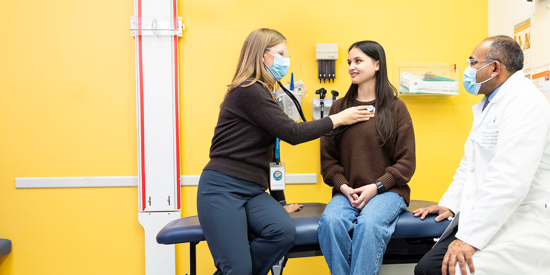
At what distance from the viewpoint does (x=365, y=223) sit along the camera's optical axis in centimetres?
148

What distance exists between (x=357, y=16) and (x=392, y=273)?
1.82 m

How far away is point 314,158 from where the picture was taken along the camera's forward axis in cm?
244

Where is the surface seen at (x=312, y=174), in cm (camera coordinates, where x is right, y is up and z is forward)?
(28, -28, 243)

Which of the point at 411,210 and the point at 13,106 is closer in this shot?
the point at 411,210

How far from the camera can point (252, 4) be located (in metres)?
2.39

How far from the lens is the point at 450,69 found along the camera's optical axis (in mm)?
2490

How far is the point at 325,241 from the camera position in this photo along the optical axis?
1537 mm

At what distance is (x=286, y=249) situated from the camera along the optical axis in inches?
59.1

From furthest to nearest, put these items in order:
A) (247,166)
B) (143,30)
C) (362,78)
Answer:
(143,30) → (362,78) → (247,166)

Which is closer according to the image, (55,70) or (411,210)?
(411,210)

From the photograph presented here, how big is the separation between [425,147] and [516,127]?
1.26m

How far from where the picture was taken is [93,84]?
7.77 feet

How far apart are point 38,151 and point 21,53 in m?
0.73

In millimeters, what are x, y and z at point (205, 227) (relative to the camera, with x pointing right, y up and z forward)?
(-311, -402, 1429)

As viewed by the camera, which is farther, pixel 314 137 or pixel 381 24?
pixel 381 24

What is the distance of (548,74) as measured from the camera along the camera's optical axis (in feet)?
6.52

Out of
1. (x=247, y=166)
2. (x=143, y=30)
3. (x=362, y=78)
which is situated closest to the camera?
(x=247, y=166)

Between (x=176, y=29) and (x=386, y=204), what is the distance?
1859 mm

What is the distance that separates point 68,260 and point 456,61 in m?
3.34

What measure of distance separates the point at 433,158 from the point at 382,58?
111 centimetres

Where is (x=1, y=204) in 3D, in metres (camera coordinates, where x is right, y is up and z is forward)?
(-2.02, -0.50, 2.36)

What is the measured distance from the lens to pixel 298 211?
190cm
